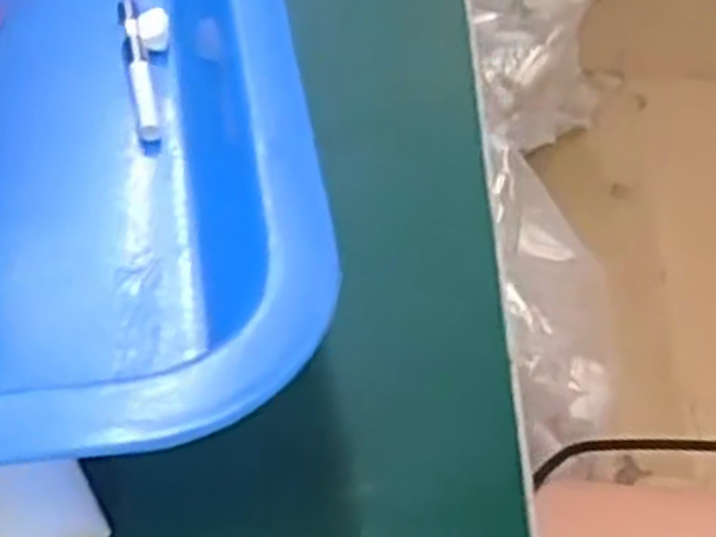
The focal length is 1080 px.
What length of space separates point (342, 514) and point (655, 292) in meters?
0.96

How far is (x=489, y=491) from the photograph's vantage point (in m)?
0.22

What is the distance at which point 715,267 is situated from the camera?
1153 millimetres

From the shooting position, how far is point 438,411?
9.01 inches

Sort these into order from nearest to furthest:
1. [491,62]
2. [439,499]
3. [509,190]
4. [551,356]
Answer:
[439,499] → [551,356] → [509,190] → [491,62]

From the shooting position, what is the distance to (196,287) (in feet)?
0.66

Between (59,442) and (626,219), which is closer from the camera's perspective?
(59,442)

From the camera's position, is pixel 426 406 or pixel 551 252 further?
pixel 551 252

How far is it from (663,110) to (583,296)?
551 millimetres

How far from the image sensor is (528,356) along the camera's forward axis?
20.06 inches

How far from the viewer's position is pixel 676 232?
3.849 feet

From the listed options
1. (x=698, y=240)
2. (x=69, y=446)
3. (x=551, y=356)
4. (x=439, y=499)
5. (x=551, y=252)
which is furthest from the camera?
(x=698, y=240)

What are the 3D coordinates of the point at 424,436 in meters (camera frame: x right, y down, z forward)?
(0.013, 0.034, 0.225)

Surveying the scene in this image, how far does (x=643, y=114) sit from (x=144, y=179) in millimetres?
1087

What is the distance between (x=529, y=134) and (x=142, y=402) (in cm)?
107.0

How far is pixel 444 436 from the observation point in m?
0.23

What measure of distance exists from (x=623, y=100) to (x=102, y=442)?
116.4 cm

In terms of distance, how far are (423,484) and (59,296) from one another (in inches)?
3.17

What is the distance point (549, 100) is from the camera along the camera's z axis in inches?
47.77

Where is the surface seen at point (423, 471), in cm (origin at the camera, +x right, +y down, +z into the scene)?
(1.3, 4.0, 21.9)

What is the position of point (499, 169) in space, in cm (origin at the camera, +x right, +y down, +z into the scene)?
(7.4, -5.3, 57.7)

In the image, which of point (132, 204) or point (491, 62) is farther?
point (491, 62)

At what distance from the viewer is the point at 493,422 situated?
229mm
